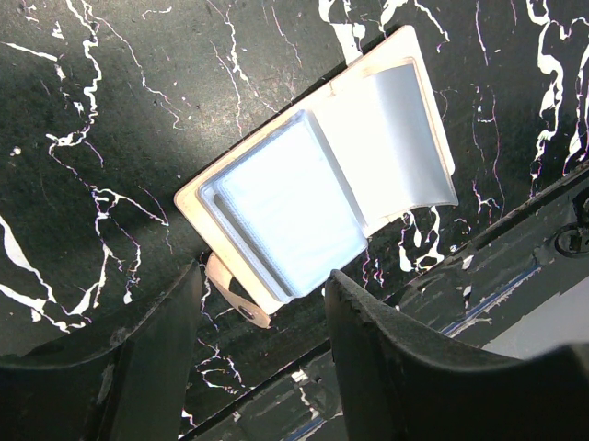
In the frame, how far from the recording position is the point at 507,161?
309 mm

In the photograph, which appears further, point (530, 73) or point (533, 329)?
point (533, 329)

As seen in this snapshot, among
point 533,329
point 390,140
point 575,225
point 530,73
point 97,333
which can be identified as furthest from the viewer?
point 533,329

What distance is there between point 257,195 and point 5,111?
11.5 cm

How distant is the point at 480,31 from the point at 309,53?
11.9cm

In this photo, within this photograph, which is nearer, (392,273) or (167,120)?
(167,120)

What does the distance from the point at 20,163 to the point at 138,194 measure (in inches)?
2.01

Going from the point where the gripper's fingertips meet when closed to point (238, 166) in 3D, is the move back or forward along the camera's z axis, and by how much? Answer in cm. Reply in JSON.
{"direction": "forward", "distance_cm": 4.8}

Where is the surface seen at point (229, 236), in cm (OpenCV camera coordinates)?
(-3.5, 0.9, 21.1)

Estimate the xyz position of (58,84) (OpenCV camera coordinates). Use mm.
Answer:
(-98, -56, 158)

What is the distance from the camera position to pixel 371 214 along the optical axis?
0.25 meters

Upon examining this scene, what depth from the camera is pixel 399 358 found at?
0.07 metres

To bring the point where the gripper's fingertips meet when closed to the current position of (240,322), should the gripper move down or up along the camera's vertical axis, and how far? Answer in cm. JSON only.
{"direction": "down", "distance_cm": 4.6}

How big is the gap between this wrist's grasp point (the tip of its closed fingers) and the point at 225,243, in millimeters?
72

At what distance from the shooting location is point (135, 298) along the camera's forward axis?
0.689 feet

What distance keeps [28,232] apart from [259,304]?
131 mm

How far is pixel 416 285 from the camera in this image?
320 millimetres

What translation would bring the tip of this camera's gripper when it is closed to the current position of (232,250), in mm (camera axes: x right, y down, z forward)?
(-21, -3, 70)

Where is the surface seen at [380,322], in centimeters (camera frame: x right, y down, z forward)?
(1.9, 2.3, 9.1)

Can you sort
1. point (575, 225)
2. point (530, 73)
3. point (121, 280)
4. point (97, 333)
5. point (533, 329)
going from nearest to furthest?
1. point (97, 333)
2. point (121, 280)
3. point (530, 73)
4. point (575, 225)
5. point (533, 329)

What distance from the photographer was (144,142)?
0.18 meters

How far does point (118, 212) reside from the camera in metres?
0.19

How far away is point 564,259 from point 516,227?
95 mm

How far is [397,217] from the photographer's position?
0.911ft

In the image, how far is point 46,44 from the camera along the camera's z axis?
0.15 meters

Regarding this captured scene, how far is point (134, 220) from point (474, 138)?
9.03 inches

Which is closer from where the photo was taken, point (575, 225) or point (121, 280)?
point (121, 280)
